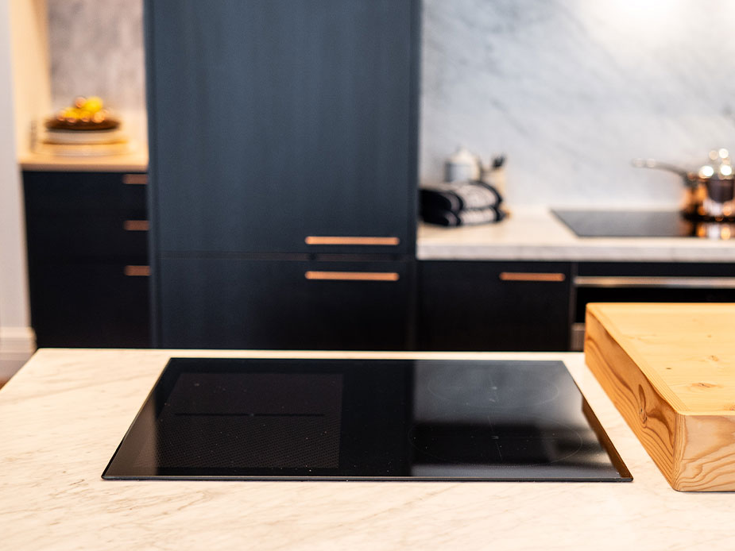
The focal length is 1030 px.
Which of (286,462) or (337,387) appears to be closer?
(286,462)

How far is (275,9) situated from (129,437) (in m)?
1.73

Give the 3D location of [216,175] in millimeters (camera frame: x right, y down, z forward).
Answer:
(-417, -276, 2895)

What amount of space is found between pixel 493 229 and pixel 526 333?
1.12 feet

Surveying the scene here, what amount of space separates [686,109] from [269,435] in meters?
2.52

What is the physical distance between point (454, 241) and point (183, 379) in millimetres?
1426

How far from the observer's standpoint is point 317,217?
9.55 ft

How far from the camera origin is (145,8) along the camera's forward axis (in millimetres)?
2818

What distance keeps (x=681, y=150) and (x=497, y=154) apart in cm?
62

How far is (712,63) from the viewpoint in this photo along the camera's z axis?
3.40m

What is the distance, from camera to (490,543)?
42.6 inches

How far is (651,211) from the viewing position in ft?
11.2

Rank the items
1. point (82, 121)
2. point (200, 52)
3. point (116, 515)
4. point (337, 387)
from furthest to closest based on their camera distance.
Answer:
point (82, 121) → point (200, 52) → point (337, 387) → point (116, 515)

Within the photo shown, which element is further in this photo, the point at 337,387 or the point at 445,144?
the point at 445,144

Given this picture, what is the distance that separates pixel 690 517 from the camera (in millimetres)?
1140

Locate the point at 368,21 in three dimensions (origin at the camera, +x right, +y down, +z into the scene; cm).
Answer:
(0, -69, 282)

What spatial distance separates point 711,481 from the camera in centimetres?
120

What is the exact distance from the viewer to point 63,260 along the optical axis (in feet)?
13.1

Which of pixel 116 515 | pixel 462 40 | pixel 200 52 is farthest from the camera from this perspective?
pixel 462 40

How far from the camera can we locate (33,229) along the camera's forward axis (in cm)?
397

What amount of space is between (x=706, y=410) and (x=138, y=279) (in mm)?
3066

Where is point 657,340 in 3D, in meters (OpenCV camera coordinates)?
(0.43, 0.10, 1.50)
